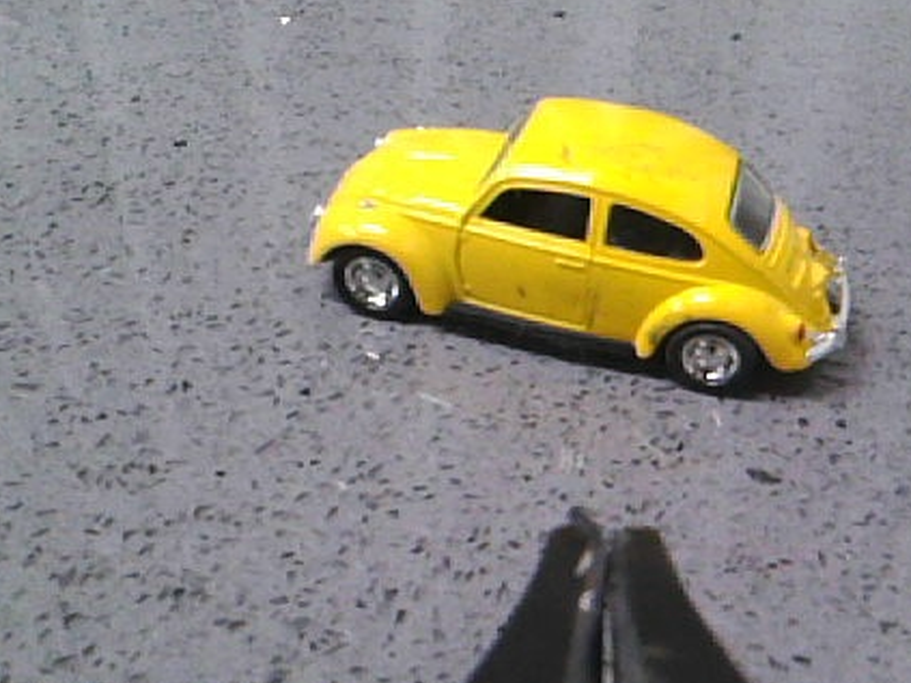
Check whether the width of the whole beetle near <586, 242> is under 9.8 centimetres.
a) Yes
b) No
a
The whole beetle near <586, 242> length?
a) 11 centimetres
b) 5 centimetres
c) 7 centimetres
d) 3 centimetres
a
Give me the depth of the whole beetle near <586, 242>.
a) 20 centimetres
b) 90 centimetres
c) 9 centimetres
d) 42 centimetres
a
